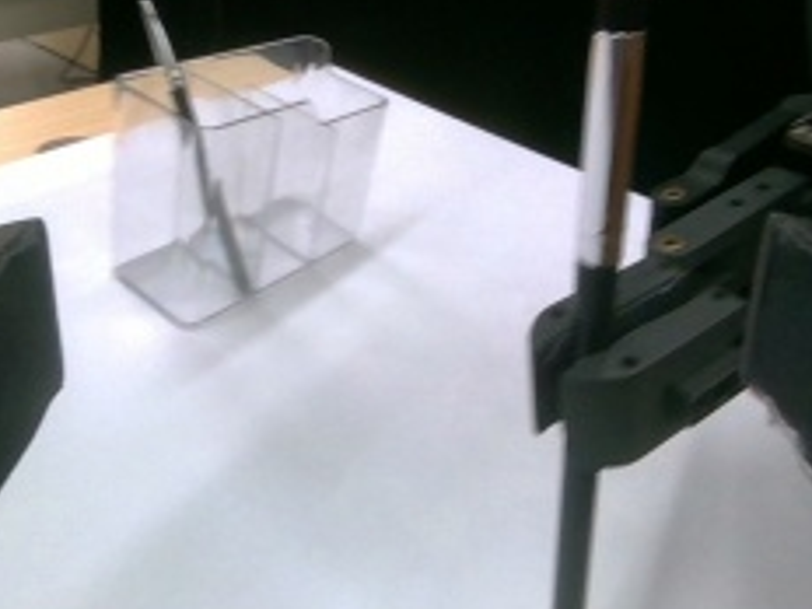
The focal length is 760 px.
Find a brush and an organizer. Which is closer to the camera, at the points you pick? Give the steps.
Brush: pixel (607, 131), depth ~ 12.9 cm
Organizer: pixel (285, 162), depth ~ 33.7 cm
Compare the depths: 12.9 < 33.7
Closer: brush
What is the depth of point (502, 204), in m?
0.491
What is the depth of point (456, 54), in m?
1.135
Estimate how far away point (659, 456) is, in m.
0.321
